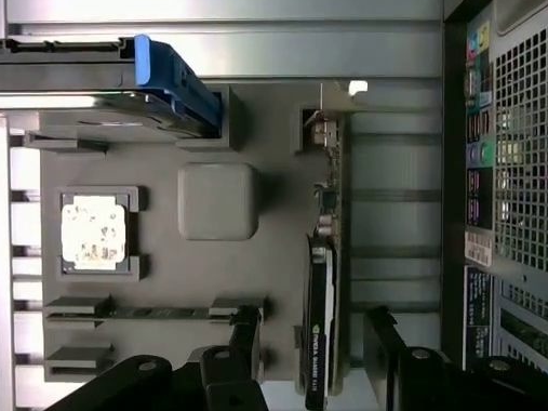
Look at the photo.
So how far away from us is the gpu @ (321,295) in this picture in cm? Depth: 22.2 cm.
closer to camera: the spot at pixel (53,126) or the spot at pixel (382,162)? The spot at pixel (53,126), by the look of it.
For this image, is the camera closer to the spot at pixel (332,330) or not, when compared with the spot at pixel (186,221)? No
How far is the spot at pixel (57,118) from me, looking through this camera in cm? Roughly 17.7 cm.
